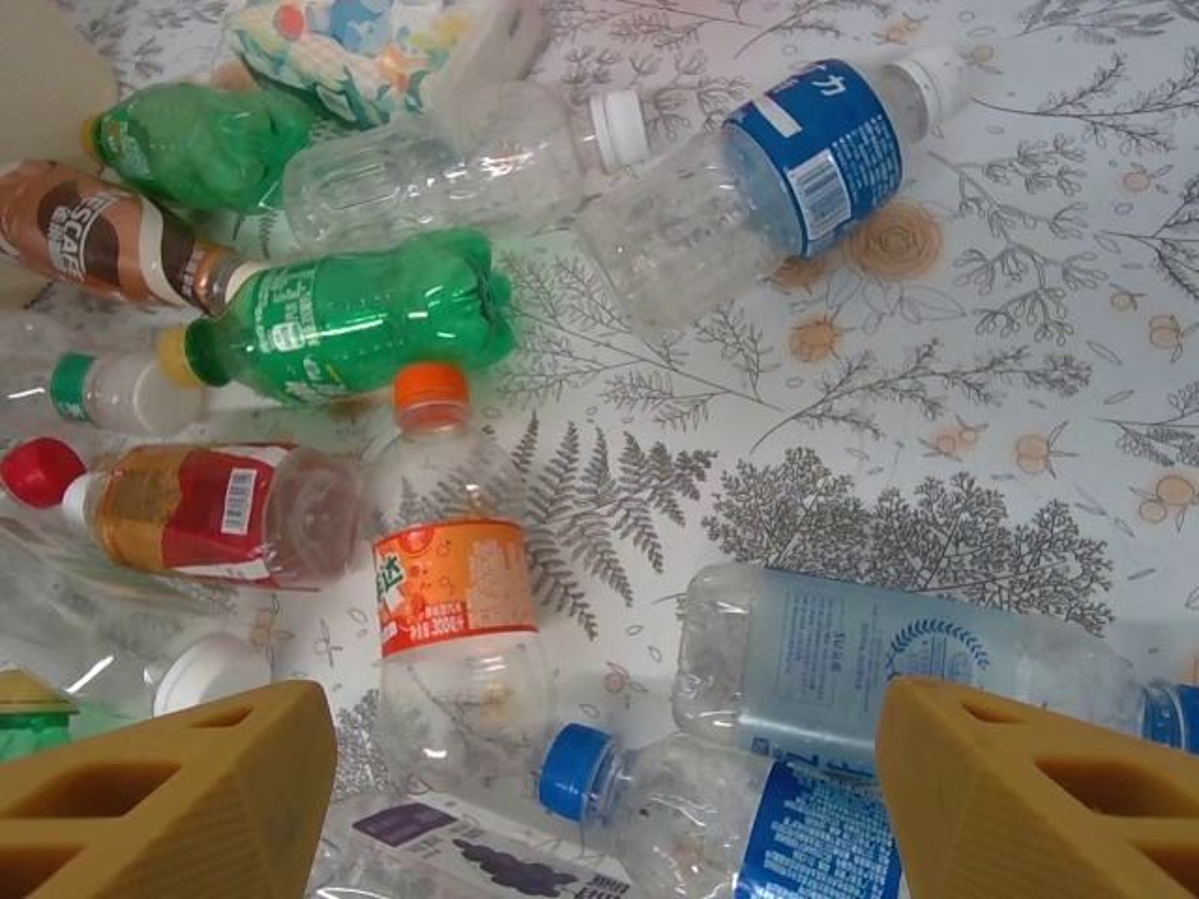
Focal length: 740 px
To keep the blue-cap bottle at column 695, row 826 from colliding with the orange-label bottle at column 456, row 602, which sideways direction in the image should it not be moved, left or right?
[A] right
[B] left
[B] left
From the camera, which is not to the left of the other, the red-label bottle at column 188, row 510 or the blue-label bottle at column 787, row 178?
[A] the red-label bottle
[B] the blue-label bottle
[B] the blue-label bottle
